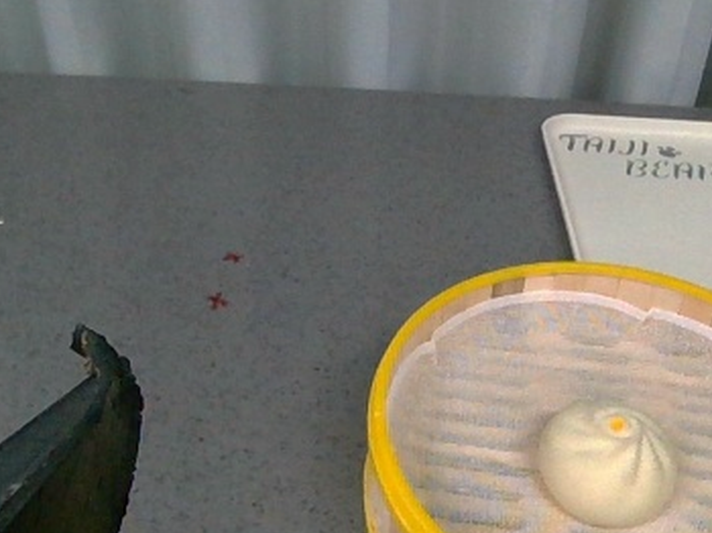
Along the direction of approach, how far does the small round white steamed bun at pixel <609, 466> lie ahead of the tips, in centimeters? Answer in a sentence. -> Depth-wise, along the approach, the small round white steamed bun at pixel <609, 466> lies in front of the fingers by 16.1 cm.
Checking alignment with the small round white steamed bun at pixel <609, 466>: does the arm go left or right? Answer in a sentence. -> Relative to the end effector, the small round white steamed bun at pixel <609, 466> falls on the right.
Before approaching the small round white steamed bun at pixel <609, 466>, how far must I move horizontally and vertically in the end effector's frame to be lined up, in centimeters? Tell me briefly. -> Move 7.8 cm right and 19.0 cm down.
